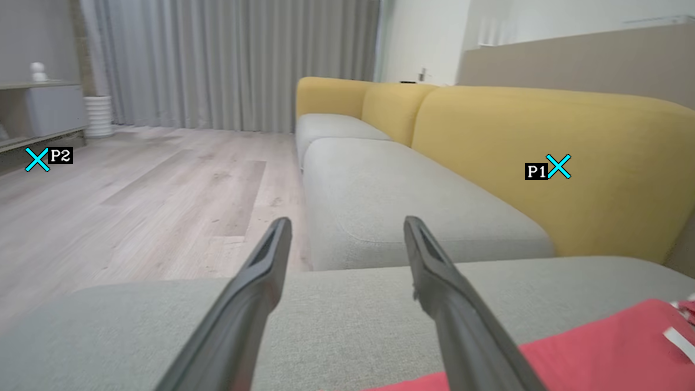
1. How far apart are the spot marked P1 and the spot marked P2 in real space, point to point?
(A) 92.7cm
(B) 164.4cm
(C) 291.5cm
(C) 291.5cm
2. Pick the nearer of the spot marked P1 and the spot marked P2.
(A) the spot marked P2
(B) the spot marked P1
(B) the spot marked P1
